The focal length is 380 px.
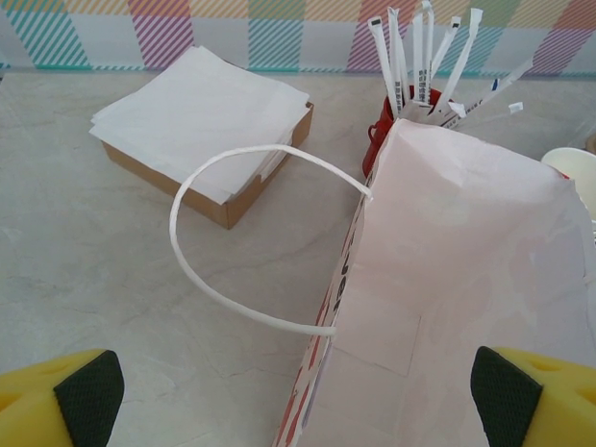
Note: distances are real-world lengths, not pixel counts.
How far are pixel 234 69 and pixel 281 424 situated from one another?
1.514ft

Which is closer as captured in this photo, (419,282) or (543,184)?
(543,184)

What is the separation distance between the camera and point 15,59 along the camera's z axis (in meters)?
0.597

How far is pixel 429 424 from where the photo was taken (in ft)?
1.042

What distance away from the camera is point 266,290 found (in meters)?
0.443

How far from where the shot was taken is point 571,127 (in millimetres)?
652

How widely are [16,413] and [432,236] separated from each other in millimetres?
293

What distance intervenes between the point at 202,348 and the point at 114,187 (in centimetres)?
24.6

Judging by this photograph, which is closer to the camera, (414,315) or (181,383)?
(181,383)

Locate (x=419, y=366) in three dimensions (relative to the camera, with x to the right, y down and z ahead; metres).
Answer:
(0.124, 0.147, 0.385)

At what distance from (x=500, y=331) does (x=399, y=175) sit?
5.15 inches

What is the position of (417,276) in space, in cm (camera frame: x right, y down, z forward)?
(11.6, 5.1, 36.8)

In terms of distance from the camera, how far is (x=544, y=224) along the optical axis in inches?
9.50

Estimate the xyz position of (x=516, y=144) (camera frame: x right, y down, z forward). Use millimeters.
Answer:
(356, -128, 615)

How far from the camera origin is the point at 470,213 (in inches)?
10.82

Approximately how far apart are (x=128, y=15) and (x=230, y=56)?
16.2 centimetres

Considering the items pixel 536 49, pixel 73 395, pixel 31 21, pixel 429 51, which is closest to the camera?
pixel 73 395

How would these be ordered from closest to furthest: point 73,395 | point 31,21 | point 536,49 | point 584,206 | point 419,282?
point 73,395, point 584,206, point 419,282, point 31,21, point 536,49

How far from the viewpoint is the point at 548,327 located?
0.721ft

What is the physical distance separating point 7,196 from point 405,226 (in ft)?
1.591

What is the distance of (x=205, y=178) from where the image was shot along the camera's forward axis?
0.438 m

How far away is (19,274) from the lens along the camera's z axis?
0.421 metres

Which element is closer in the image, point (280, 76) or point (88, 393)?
point (88, 393)
